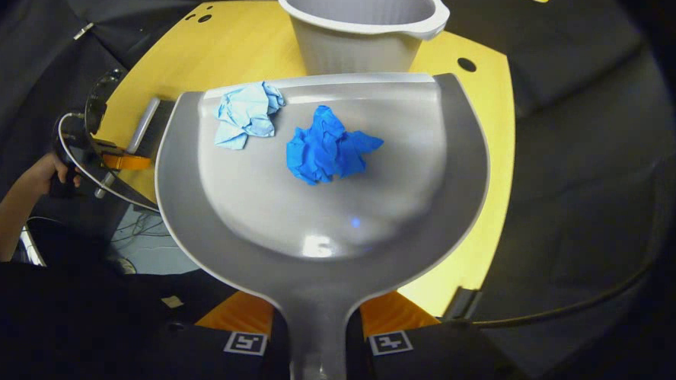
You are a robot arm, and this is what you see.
Measured from the camera, the desk at pixel (227, 43) is 17.4 inches away.
Looking through the camera, the dustpan at pixel (323, 222) is about 6.1 inches away.
The light blue paper wad at pixel (244, 114) appears at a camera distance of 6.2 inches.
The distance from the light blue paper wad at pixel (244, 114) to the desk at pixel (227, 43) is 19.0 inches.
When the spot at (153, 240) and the spot at (181, 35) are compared by camera distance, the farther is the spot at (153, 240).
When the spot at (345, 249) and the spot at (519, 186) are compared by camera distance, the farther is the spot at (519, 186).
The depth of the spot at (195, 76) is 16.6 inches.
Of the spot at (189, 30) and the spot at (178, 269), the one in front from the camera's view is the spot at (189, 30).
